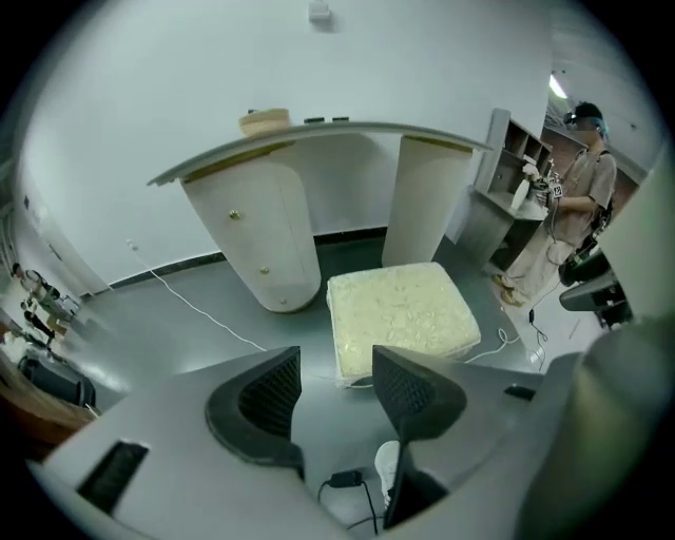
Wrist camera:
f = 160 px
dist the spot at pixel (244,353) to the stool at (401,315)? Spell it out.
seventy-three centimetres
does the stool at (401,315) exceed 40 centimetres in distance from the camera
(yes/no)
no
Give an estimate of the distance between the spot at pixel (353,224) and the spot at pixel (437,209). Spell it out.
fifty-eight centimetres
